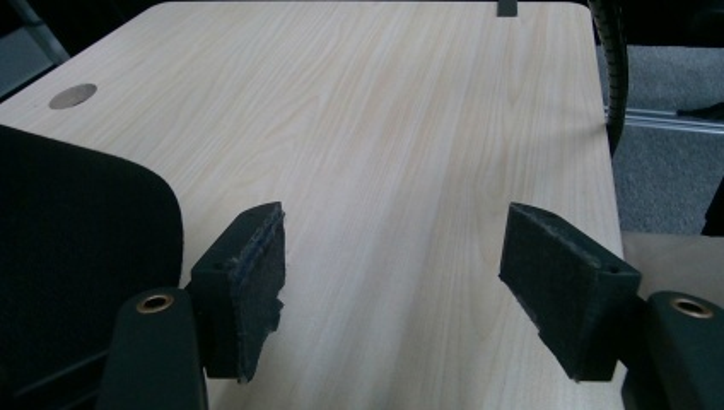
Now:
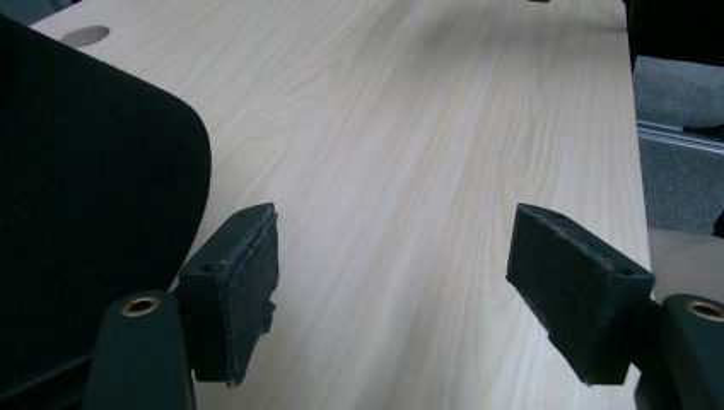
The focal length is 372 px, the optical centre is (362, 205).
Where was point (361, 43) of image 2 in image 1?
[336, 77]
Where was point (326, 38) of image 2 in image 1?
[303, 75]
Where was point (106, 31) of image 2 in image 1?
[93, 88]
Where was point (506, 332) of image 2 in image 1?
[489, 362]
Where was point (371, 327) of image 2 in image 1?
[357, 368]
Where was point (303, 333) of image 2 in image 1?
[292, 381]
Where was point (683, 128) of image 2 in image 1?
[677, 112]
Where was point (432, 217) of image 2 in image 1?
[412, 250]
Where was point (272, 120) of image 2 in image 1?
[254, 164]
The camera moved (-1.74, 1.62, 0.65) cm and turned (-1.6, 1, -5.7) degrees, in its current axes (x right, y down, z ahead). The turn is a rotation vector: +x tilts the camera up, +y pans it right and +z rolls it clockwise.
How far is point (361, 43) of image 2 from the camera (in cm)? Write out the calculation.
Match in image 1: (336, 77)
Lens distortion: small
With the camera's turn undone = (336, 77) rotated by (1.6, -1, 5.7) degrees = (343, 63)
Shift in y = 63 - 43 = 20 px
Pixels from centre = 63 - 205 = -142 px
Depth = (focal length · move down - pixels from centre · move ahead) / shift = (372 · 1.62 - (-142) · 0.65) / 20 = (602.64 - (-92.3)) / 20 = 694.94 / 20 = 34.7 cm
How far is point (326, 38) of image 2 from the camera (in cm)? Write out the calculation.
Match in image 1: (303, 75)
Lens distortion: small
With the camera's turn undone = (303, 75) rotated by (1.6, -1, 5.7) degrees = (310, 57)
Shift in y = 57 - 38 = 19 px
Pixels from centre = 57 - 205 = -148 px
Depth = (focal length · move down - pixels from centre · move ahead) / shift = (372 · 1.62 - (-148) · 0.65) / 19 = (602.64 - (-96.2)) / 19 = 698.84 / 19 = 36.8 cm
